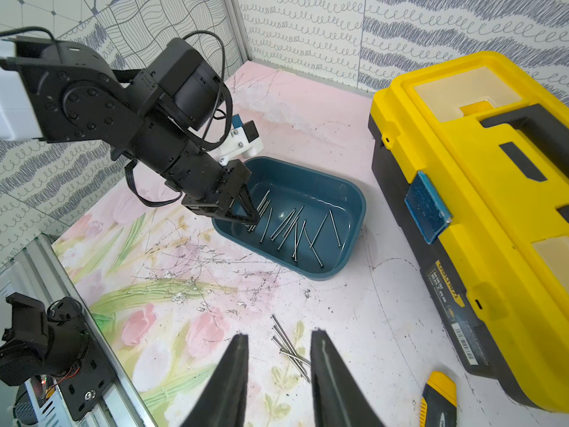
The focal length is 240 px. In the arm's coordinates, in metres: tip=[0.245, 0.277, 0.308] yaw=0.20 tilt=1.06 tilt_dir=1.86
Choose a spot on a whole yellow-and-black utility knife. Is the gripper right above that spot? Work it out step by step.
Whole yellow-and-black utility knife: pixel (440, 401)
Where the gripper would land: (312, 369)
Offset right in the image ≈ 0.148 m
Offset up in the image ≈ -0.030 m
Image right, in the arm's axes = (cos(yaw), sin(yaw)) = (cos(0.20), sin(0.20)) = (0.980, 0.199)
Image up, in the arm's axes = (-sin(yaw), cos(yaw)) = (-0.199, 0.980)
Move = offset right × image right + offset up × image up = 0.148 × (0.980, 0.199) + (-0.030) × (-0.199, 0.980) = (0.151, 0.000) m
New position = tip + move = (0.245, 0.277) + (0.151, 0.000) = (0.396, 0.277) m
Length of the move = √(0.151² + 0.000²) = 0.151 m
Lined up (within 0.02 m)? 0.151 ≥ 0.02, so no
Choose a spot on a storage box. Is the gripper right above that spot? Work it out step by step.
Storage box: pixel (520, 264)
Where the gripper would land: (312, 369)
Offset right in the image ≈ 0.178 m
Offset up in the image ≈ 0.062 m
Image right, in the arm's axes = (cos(yaw), sin(yaw)) = (cos(0.20), sin(0.20)) = (0.980, 0.199)
Image up, in the arm's axes = (-sin(yaw), cos(yaw)) = (-0.199, 0.980)
Move = offset right × image right + offset up × image up = 0.178 × (0.980, 0.199) + 0.062 × (-0.199, 0.980) = (0.162, 0.096) m
New position = tip + move = (0.245, 0.277) + (0.162, 0.096) = (0.407, 0.373) m
Length of the move = √(0.162² + 0.096²) = 0.188 m
Lined up (within 0.02 m)? 0.188 ≥ 0.02, so no
